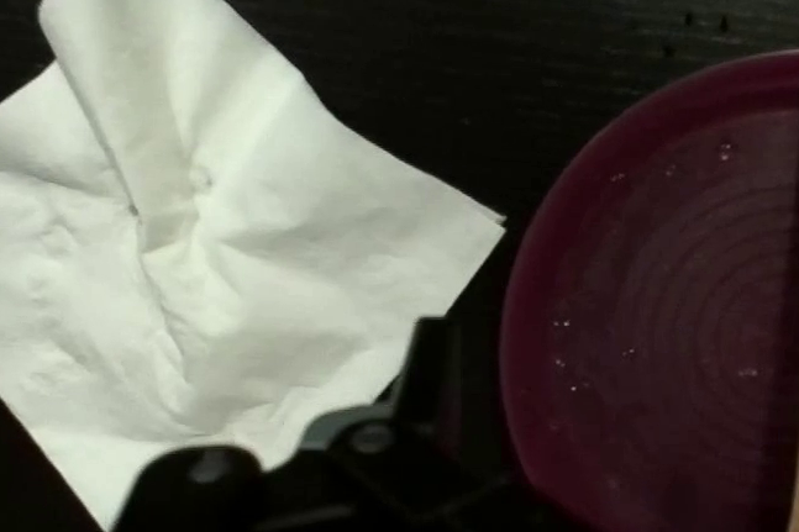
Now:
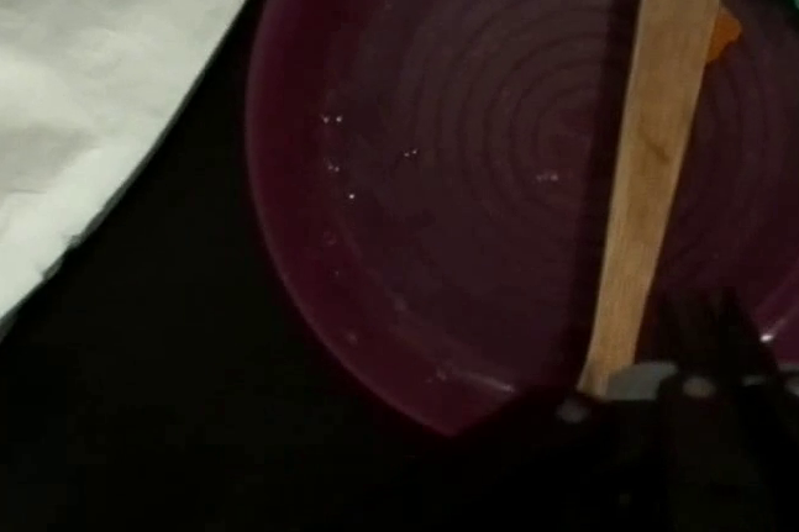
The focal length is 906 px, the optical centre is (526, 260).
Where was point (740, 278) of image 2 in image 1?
out of view
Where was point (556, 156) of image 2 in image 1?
[756, 354]
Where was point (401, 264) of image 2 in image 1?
[617, 448]
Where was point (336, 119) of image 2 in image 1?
[566, 323]
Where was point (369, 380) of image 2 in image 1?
out of view
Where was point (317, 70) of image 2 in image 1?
[554, 284]
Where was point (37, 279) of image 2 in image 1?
hidden
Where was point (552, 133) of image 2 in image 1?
[753, 335]
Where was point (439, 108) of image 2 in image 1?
[654, 314]
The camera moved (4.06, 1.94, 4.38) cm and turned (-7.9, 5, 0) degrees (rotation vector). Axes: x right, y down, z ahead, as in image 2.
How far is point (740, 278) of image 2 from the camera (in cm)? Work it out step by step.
Same point in image 1: out of view, so can't triangulate
Depth by eye ≈ 27.6 cm
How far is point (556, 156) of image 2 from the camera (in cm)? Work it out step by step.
Same point in image 1: (756, 354)
Lens distortion: small
Corrected for the turn = (756, 354) rotated by (7.9, -5, 0) degrees = (672, 228)
Parallax in x = 672 - 556 = 116 px
Pixels from centre = 672 - 526 = 146 px
Depth = (focal length * move right - pixels from centre * move ahead) / parallax = (906 * 4.06 - 146 * 4.38) / 116 = (3678.36 - 639.48) / 116 = 3038.88 / 116 = 26.2 cm
